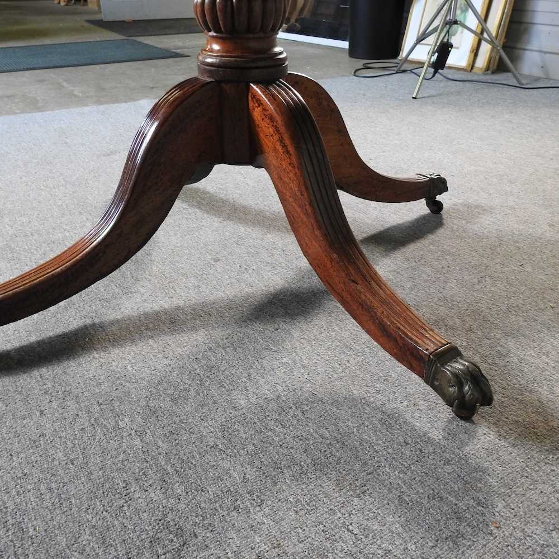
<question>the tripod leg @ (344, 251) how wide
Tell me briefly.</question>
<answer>5.8 centimetres</answer>
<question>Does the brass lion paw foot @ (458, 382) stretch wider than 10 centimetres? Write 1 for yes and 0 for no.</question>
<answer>0</answer>
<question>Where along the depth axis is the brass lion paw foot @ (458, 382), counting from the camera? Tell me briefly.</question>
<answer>Somewhere near 94.8 centimetres.</answer>
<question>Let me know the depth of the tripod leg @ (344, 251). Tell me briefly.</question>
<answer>Looks like 107.4 centimetres.</answer>
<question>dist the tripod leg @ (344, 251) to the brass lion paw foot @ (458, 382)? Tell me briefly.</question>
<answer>About 21.7 centimetres apart.</answer>
